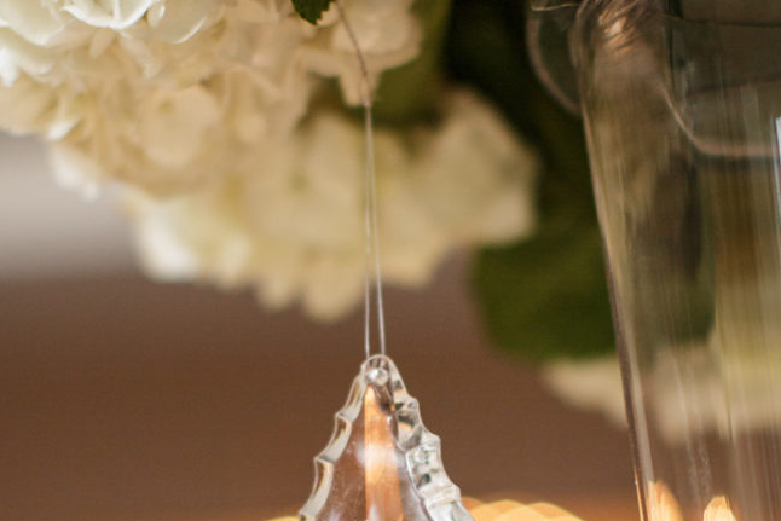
the green leaf at <547, 293> camera range: 438 millimeters
the thin hanging string span: 57 millimeters
3D dist the green leaf at <547, 293> to the thin hanging string at <368, 208>: 79 millimeters
